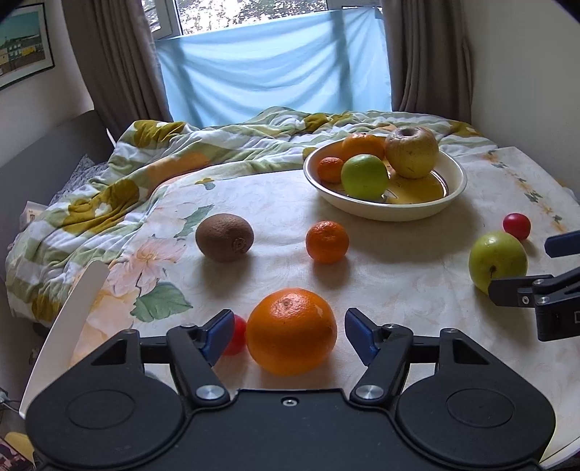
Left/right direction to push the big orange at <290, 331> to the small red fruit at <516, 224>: right.
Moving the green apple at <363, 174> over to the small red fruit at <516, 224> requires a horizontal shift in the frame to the right.
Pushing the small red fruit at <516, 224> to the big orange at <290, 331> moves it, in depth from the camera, closer
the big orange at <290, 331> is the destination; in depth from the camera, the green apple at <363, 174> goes closer
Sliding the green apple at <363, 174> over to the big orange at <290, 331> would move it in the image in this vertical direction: down.
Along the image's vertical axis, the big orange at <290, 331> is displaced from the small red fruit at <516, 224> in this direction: down.
